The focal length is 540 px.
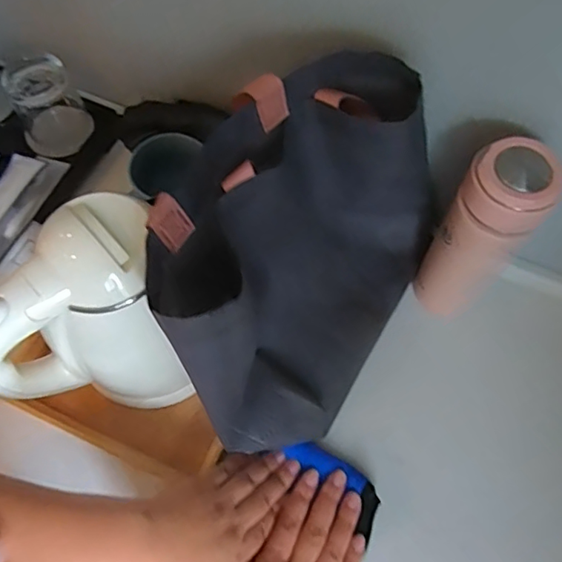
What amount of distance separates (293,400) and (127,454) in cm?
16.4

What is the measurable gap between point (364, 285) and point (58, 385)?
296 millimetres

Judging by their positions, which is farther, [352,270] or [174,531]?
[352,270]

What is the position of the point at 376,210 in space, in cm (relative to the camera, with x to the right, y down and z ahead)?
(9.4, -7.0, 53.0)

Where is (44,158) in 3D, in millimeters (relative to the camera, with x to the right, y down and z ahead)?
(-271, -141, 617)

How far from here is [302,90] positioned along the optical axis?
40.0 cm

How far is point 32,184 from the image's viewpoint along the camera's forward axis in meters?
0.60

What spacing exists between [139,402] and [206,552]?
163 mm

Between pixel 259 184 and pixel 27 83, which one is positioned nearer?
pixel 259 184

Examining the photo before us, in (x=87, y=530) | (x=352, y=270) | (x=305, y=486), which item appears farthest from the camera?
(x=352, y=270)

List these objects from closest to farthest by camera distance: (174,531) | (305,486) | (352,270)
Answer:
(174,531)
(305,486)
(352,270)

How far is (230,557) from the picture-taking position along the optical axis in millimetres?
402

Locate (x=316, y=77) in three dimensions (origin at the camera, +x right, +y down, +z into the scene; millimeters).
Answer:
(26, -150, 396)

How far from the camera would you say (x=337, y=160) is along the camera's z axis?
45.5cm

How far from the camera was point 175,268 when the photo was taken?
36.4 cm

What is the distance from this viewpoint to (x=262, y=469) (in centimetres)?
47.1

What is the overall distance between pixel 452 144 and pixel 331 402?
0.25 m

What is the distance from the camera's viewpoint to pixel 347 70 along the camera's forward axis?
39.8cm

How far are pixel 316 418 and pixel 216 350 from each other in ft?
0.60

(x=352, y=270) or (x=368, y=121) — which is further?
(x=352, y=270)

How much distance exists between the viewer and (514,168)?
0.40m

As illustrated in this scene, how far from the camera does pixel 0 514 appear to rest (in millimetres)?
315

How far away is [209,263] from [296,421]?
6.92 inches
